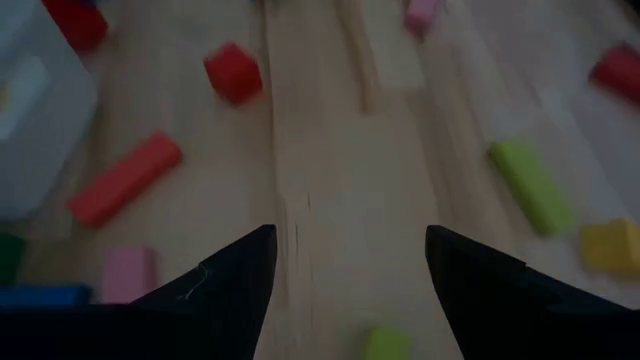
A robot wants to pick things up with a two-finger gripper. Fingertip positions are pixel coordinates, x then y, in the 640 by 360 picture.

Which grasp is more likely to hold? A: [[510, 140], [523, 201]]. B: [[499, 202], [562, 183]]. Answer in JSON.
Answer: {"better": "B", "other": "finger_hits_object"}

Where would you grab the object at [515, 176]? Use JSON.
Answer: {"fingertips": [[496, 137], [563, 241]]}

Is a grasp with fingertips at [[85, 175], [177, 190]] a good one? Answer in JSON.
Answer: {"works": false, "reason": "blocked"}

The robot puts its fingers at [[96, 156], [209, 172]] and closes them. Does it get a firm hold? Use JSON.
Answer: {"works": false, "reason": "blocked"}

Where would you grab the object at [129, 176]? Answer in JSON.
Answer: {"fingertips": [[113, 162], [152, 200]]}

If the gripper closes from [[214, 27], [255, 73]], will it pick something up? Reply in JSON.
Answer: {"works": false, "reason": "finger_hits_object"}

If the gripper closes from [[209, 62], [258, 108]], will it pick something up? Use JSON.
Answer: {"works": true}

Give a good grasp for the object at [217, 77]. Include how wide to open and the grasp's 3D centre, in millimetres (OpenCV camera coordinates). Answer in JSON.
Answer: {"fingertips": [[207, 101], [261, 66]], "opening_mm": 54, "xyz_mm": [-71, -80, 264]}

